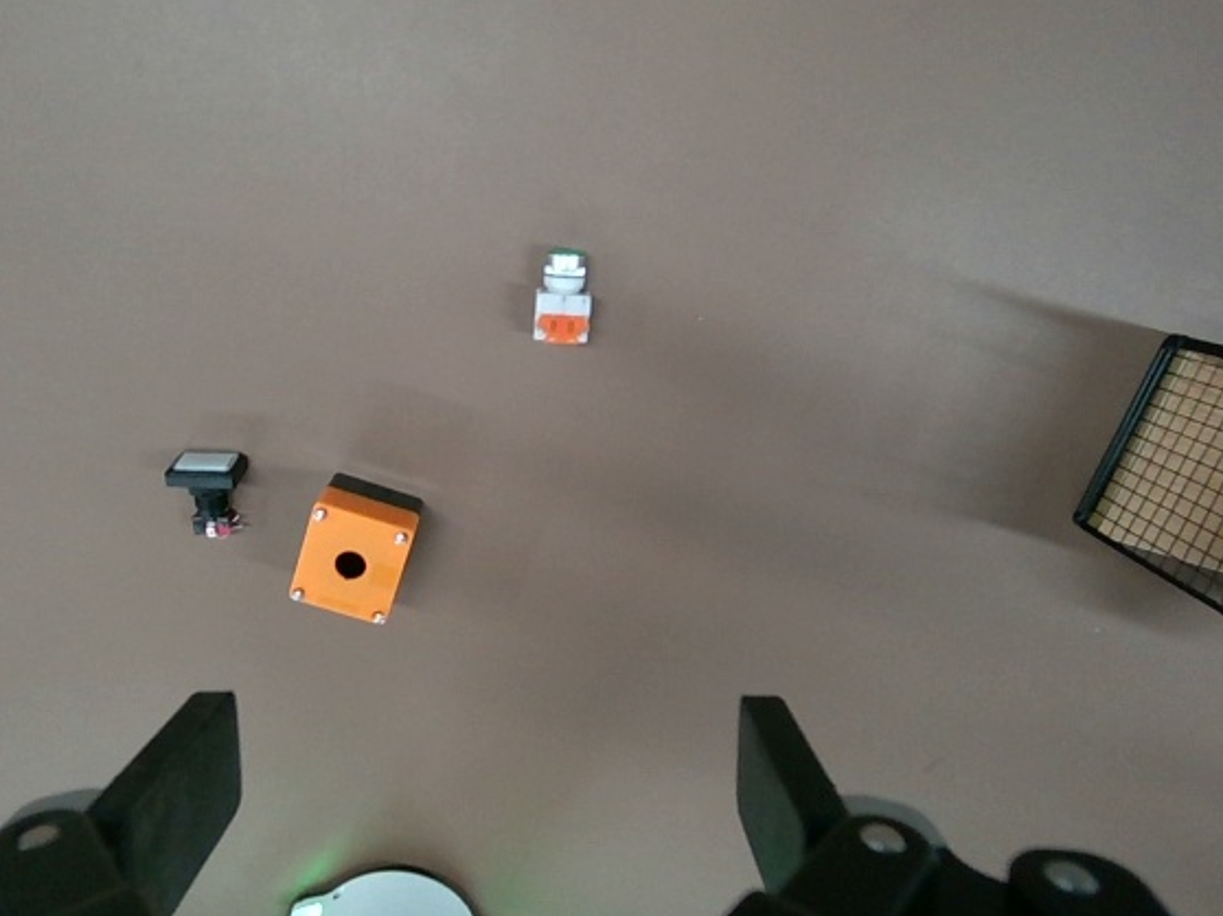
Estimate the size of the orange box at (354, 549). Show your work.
True span ≈ 9.6 cm
Endpoints: (335, 612), (375, 484)
Span in the image = sqrt((375 - 335)^2 + (612 - 484)^2) = 134 px
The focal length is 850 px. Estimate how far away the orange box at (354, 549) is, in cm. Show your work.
Depth = focal length * true span / span in the image = 850 * 9.6 / 134 = 60.9 cm
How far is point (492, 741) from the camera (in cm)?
71.0
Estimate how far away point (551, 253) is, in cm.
57.5
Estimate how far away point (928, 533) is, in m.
0.665
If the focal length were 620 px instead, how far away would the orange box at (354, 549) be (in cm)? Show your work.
Depth = focal length * true span / span in the image = 620 * 9.6 / 134 = 44.4 cm
